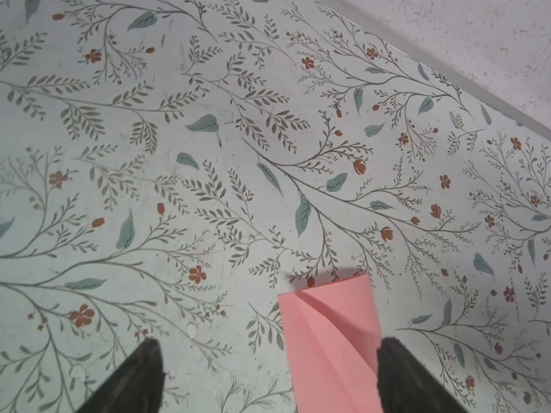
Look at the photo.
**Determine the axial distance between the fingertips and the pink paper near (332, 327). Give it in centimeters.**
approximately 12.5cm

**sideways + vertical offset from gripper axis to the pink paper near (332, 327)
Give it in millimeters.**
right: 55mm; down: 141mm

